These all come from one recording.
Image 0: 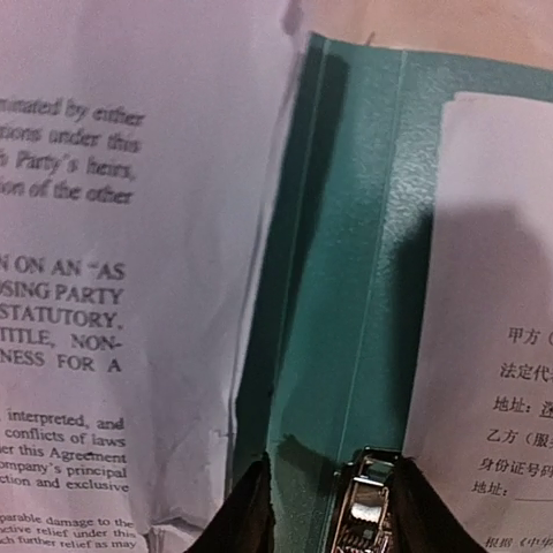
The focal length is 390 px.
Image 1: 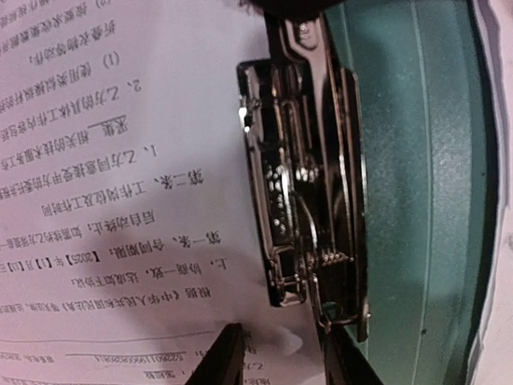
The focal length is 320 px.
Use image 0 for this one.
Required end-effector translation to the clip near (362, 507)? You'd move 0.9 centimeters to the right, 1.3 centimeters down and 0.2 centimeters back.
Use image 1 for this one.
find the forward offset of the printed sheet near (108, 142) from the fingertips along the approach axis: 1.6 centimeters.
